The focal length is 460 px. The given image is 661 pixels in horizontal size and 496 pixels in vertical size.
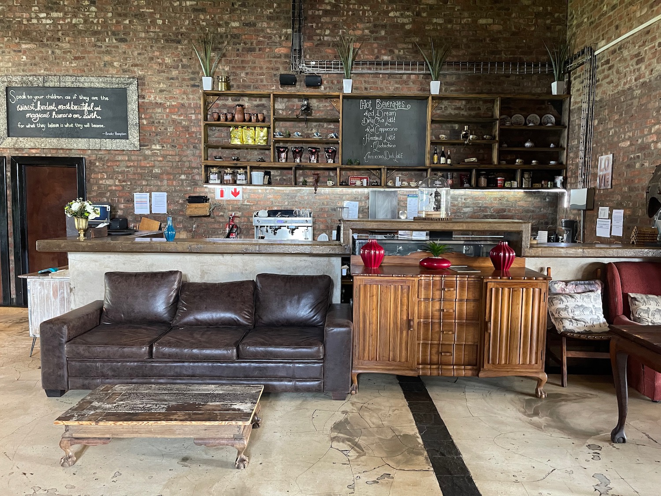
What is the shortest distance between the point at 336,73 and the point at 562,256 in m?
4.19

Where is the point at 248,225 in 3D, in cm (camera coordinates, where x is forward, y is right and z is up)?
(689, -124, 33)

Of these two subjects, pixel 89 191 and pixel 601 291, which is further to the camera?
pixel 89 191

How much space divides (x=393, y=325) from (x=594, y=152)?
407 centimetres

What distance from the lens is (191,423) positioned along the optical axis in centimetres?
247

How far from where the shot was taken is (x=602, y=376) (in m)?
4.04

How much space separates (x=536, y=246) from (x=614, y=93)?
2.61m

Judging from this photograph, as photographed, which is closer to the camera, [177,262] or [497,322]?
[497,322]

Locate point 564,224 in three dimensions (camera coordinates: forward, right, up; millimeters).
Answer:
(6133, 3137, 319)

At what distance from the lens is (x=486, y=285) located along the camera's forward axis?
348 cm

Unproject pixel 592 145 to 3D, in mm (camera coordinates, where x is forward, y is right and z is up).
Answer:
(5867, 3352, 1316)

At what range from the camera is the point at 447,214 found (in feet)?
13.8

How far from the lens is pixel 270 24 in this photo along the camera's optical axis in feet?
21.7

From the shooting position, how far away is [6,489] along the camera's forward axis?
2361 millimetres

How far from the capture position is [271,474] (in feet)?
8.19

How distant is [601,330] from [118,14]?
23.5ft

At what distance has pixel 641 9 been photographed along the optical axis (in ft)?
15.6

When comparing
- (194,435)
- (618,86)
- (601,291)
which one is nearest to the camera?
(194,435)

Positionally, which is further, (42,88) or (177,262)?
(42,88)

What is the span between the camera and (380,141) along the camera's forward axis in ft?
22.1

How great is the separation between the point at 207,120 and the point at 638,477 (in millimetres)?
6174

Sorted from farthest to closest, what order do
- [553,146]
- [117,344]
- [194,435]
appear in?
[553,146] → [117,344] → [194,435]

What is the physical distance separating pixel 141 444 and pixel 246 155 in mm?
4778
